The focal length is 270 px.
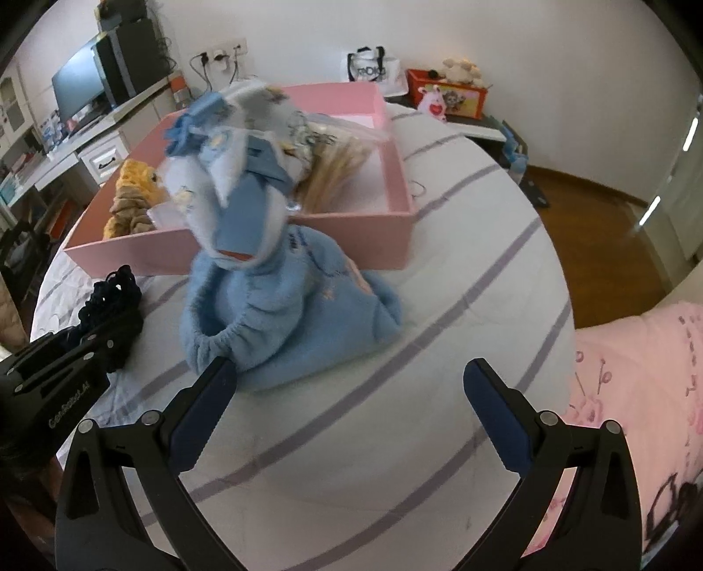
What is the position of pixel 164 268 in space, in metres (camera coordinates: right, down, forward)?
(-0.133, -0.013, 0.164)

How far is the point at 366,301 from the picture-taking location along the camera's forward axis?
123 millimetres

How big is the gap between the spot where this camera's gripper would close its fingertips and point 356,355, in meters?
0.005

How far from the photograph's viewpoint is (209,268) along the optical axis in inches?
4.71

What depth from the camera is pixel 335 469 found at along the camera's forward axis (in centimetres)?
10.8

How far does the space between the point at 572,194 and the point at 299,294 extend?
2200 millimetres

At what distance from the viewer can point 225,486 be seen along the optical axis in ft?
0.33

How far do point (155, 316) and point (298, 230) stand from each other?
126 mm

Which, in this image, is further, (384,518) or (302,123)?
(302,123)

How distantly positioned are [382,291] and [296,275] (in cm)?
4.8

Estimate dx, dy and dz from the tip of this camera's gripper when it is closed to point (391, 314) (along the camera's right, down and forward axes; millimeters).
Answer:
(21, -22, 7)

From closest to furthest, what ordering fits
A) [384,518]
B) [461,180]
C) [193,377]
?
[384,518] → [193,377] → [461,180]

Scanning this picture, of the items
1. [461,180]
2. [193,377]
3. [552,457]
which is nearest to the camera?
[552,457]

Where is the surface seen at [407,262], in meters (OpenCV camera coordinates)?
(0.038, -0.015, 0.170)

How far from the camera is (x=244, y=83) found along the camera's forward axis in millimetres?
118

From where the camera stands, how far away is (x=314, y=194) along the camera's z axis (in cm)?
16.4

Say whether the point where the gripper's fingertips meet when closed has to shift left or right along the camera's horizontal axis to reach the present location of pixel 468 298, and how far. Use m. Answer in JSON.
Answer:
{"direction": "right", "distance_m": 0.073}

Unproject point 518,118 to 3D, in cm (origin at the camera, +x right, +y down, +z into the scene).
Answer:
(98.6, -97.1, 112.7)

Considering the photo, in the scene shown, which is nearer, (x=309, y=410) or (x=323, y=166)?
(x=309, y=410)

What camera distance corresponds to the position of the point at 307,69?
98.9cm

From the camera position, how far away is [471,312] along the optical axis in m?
0.15

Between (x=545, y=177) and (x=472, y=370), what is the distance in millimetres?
2073

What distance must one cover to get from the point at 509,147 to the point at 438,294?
4.237 ft

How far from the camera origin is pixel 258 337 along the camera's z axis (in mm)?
110

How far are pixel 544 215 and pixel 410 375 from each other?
1.63 m

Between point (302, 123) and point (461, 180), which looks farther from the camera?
point (461, 180)

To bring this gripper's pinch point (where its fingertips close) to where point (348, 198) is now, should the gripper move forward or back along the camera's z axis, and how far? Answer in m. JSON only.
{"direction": "forward", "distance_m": 0.075}
